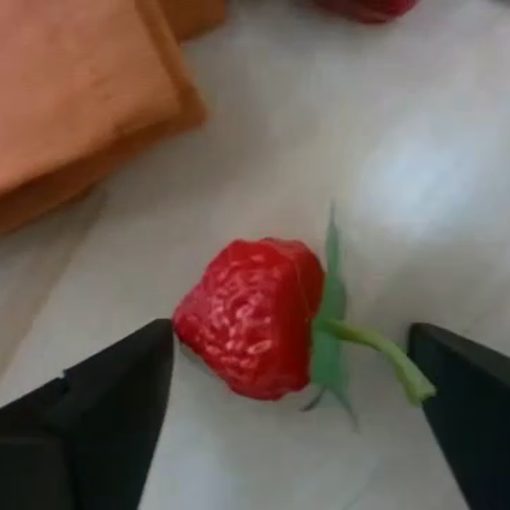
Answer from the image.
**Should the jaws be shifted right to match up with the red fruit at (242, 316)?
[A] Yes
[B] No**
[B] No

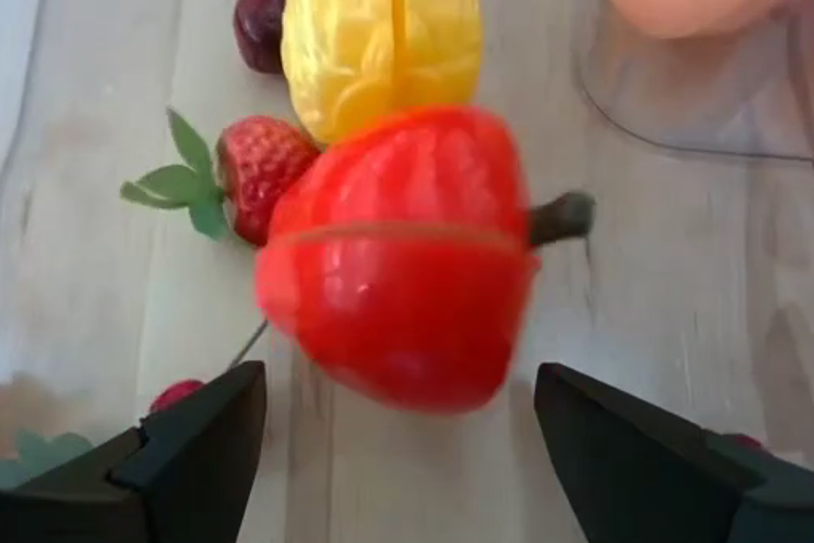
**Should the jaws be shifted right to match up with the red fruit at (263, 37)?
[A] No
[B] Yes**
[A] No

